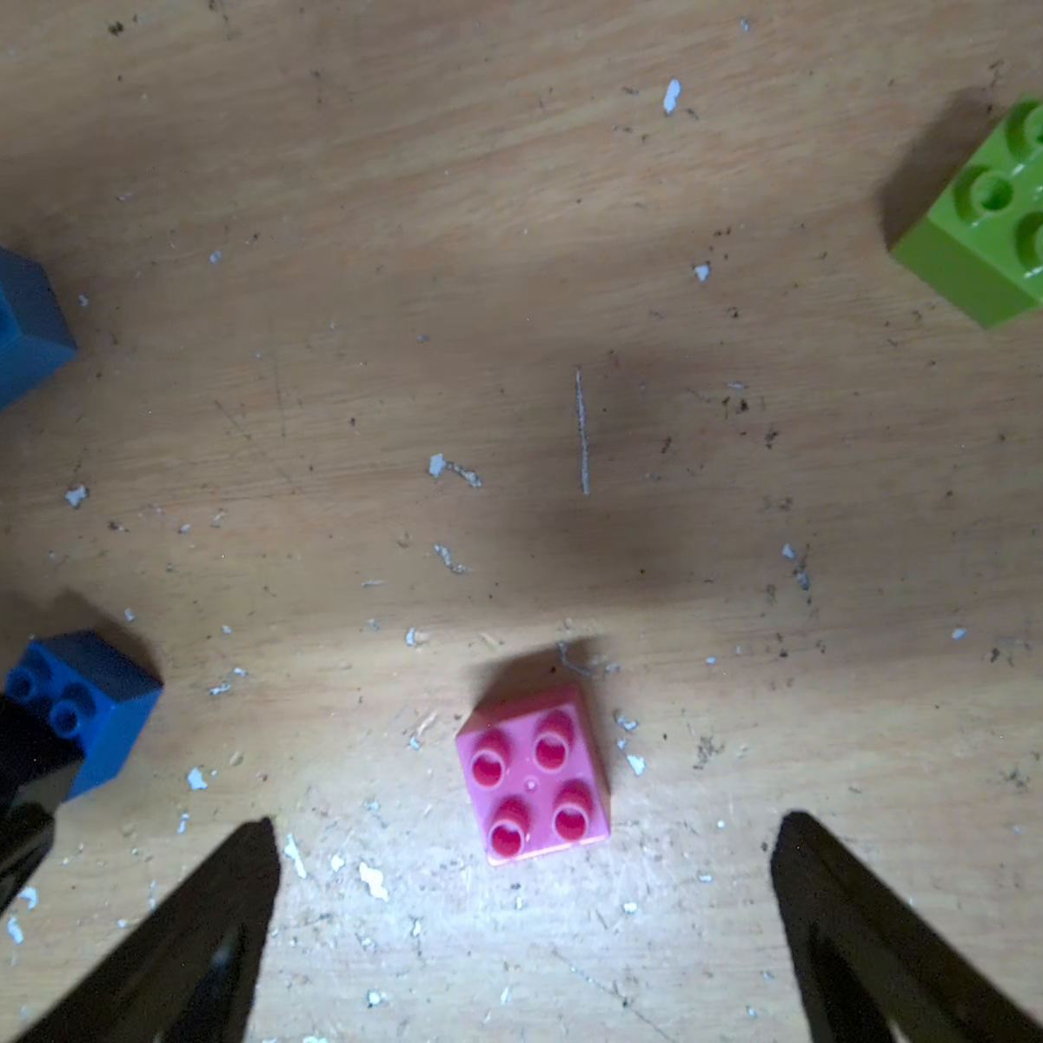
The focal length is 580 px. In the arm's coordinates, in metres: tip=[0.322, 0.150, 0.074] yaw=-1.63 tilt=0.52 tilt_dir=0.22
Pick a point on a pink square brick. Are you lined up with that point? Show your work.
Pink square brick: pixel (531, 762)
Where the gripper would land: (539, 753)
Offset right in the picture: about -0.003 m
Offset up in the picture: about -0.003 m
Picture right, in the arm's axes = (cos(yaw), sin(yaw)) = (cos(-1.63), sin(-1.63)) = (-0.059, -0.998)
Picture up, in the arm's axes = (-sin(yaw), cos(yaw)) = (0.998, -0.059)
Move = offset right * picture right + offset up * picture up = -0.003 * (-0.059, -0.998) + (-0.003) * (0.998, -0.059) = (-0.003, 0.003) m
New position = tip + move = (0.322, 0.150) + (-0.003, 0.003) = (0.319, 0.153) m
Length of the move = sqrt((-0.003)^2 + 0.003^2) = 0.004 m
Lined up (within 0.02 m)? 0.004 < 0.02, so yes
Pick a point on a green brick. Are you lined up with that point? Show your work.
Green brick: pixel (1041, 193)
Where the gripper would land: (539, 753)
Offset right in the picture: about 0.108 m
Offset up in the picture: about 0.119 m
Picture right, in the arm's axes = (cos(yaw), sin(yaw)) = (cos(-1.63), sin(-1.63)) = (-0.059, -0.998)
Picture up, in the arm's axes = (-sin(yaw), cos(yaw)) = (0.998, -0.059)
Move = offset right * picture right + offset up * picture up = 0.108 * (-0.059, -0.998) + 0.119 * (0.998, -0.059) = (0.112, -0.115) m
New position = tip + move = (0.322, 0.150) + (0.112, -0.115) = (0.434, 0.035) m
Length of the move = sqrt(0.112^2 + (-0.115)^2) = 0.161 m
Lined up (within 0.02 m)? 0.161 >= 0.02, so no
